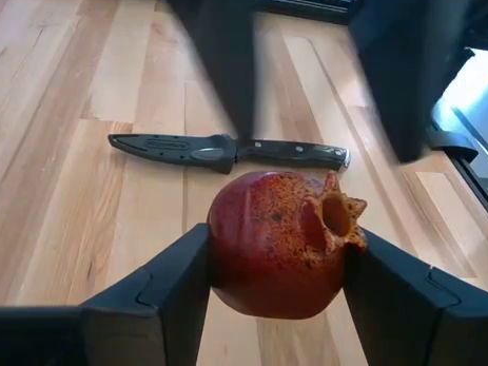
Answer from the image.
Is pulling the black-handled knife at 227,149 to the right in the photo a way to move it away from the crown at 340,212? no
Of the black-handled knife at 227,149 or the crown at 340,212, which would a left-moving sweep hit last? the black-handled knife
Would a depth camera at this viewpoint give the black-handled knife at 227,149 a lesser depth reading than the red pomegranate at 278,245? no
